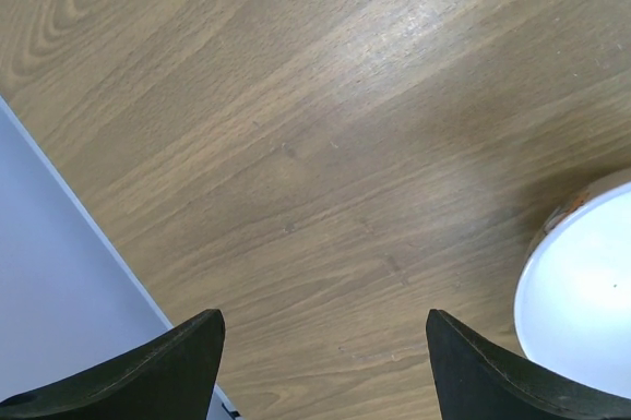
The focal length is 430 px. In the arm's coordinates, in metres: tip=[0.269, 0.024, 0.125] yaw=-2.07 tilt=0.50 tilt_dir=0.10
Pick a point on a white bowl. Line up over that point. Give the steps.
White bowl: at (602, 296)
Spot straight below the gripper: (388, 211)
Error right in the picture ≈ 0.117 m
Error up in the picture ≈ -0.032 m
Picture right, in the arm's axes = (cos(yaw), sin(yaw)) = (cos(-2.07), sin(-2.07)) = (-0.479, -0.878)
Picture up, in the arm's axes = (-sin(yaw), cos(yaw)) = (0.878, -0.479)
Move = error right · picture right + error up · picture up = 0.117 · (-0.479, -0.878) + (-0.032) · (0.878, -0.479) = (-0.084, -0.087) m
Goal = tip + move = (0.269, 0.024) + (-0.084, -0.087) = (0.185, -0.063) m
Length of the move = √((-0.084)² + (-0.087)²) = 0.121 m
Lined up before the move (within 0.02 m)? 0.121 ≥ 0.02, so no
